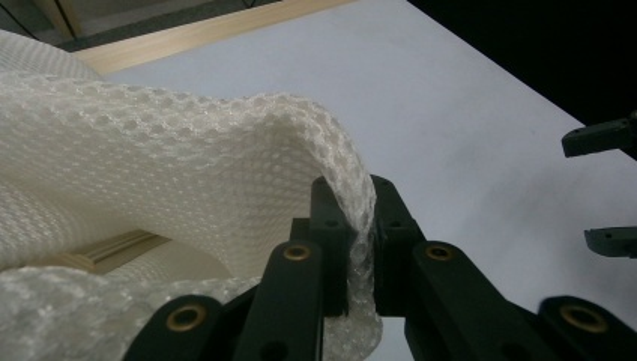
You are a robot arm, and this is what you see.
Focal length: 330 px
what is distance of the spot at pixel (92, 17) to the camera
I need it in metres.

1.051 m

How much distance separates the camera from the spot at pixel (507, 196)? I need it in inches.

12.3 in

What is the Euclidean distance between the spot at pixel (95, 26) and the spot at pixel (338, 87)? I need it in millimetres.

1127 mm

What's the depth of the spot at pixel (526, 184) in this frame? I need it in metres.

0.325 m

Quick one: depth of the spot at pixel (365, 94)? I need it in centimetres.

35.2 cm

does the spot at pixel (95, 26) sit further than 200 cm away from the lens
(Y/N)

N

